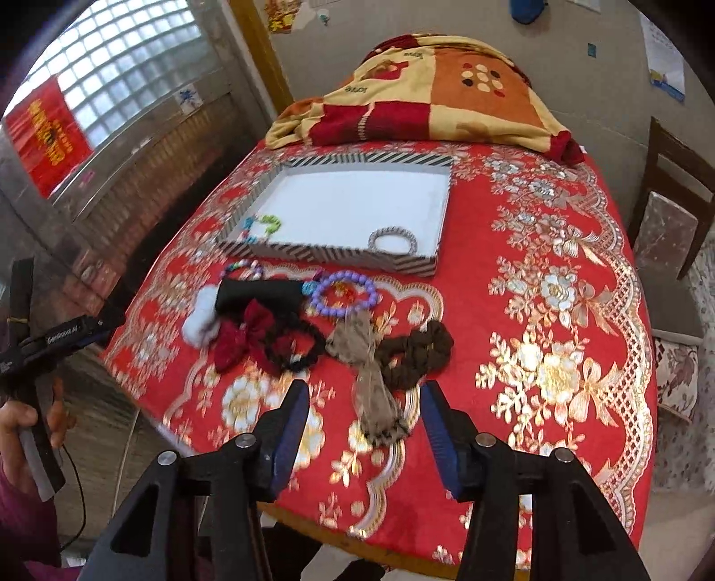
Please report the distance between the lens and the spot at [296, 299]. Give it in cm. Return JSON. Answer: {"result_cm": 31.0}
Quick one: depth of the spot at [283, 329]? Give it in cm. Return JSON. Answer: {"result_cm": 28.5}
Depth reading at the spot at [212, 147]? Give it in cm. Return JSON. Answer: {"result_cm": 62.4}
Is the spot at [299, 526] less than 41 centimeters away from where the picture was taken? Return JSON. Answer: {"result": true}
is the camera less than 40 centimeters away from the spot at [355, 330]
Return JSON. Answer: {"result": true}
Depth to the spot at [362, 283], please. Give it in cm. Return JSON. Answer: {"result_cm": 31.3}
